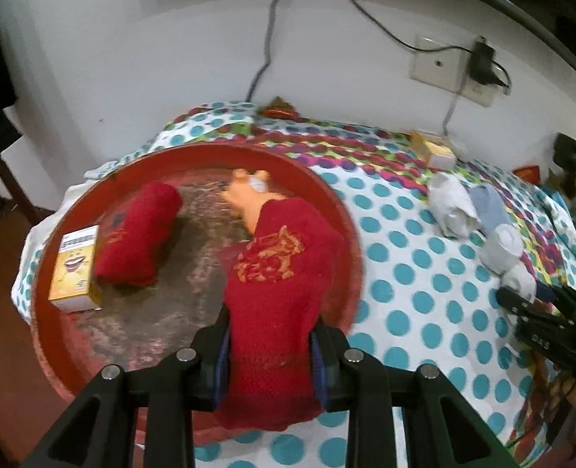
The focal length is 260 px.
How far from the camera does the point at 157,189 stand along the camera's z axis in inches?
8.47

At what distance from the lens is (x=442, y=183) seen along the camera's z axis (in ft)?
0.88

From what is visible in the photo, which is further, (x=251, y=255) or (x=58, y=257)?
(x=58, y=257)

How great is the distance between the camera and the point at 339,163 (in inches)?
13.38

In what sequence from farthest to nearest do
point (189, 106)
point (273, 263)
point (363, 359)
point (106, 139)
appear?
point (106, 139) → point (189, 106) → point (273, 263) → point (363, 359)

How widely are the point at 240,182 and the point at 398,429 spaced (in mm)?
250

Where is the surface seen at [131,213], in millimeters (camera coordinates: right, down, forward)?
(-138, -19, 196)

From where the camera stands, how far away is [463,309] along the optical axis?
199 mm

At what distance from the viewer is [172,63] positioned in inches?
15.23

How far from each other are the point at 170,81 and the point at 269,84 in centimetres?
21.3

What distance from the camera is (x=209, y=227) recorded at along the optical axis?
255 millimetres

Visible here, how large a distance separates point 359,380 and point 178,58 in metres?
0.55

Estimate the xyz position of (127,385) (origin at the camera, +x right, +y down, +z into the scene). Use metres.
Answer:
(-0.050, 0.048, 0.058)

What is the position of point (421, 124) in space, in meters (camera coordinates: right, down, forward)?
(0.248, -0.201, 0.393)

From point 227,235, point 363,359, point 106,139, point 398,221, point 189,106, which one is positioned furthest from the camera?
point 106,139

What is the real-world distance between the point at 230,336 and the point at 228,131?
0.34 meters

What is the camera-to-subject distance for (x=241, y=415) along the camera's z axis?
0.261ft

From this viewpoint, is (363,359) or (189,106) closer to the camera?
(363,359)

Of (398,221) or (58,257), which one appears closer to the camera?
(58,257)

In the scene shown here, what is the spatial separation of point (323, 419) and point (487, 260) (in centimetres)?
24.4

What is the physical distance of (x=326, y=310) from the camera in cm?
19.8

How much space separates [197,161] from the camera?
30.8 cm

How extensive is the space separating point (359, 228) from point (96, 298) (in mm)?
270
